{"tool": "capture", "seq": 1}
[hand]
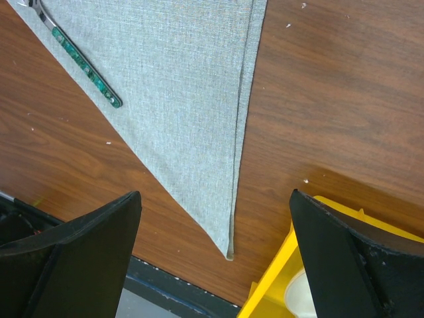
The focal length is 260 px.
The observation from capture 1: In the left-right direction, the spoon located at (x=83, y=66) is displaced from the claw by 165 millimeters left.
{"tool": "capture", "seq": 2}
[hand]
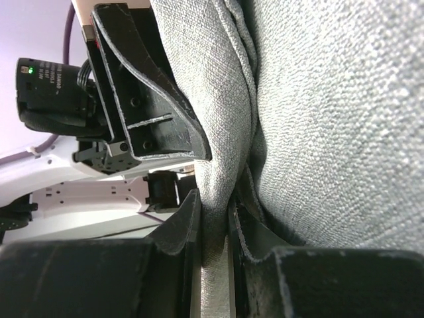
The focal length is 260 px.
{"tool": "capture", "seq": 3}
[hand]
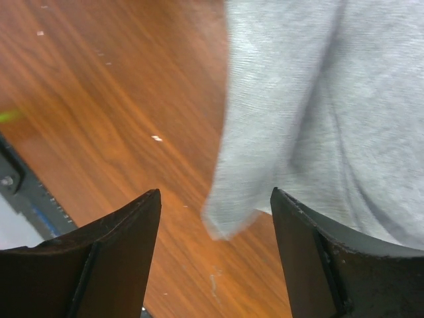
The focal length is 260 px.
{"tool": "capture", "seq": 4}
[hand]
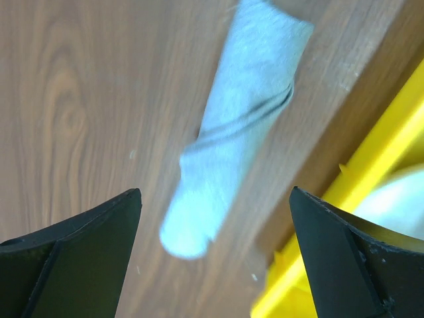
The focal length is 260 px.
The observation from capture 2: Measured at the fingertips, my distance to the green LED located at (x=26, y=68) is 191 millimeters.
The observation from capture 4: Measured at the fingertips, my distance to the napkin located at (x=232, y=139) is 69 millimeters.
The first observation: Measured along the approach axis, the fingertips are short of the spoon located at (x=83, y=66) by 213 millimeters.
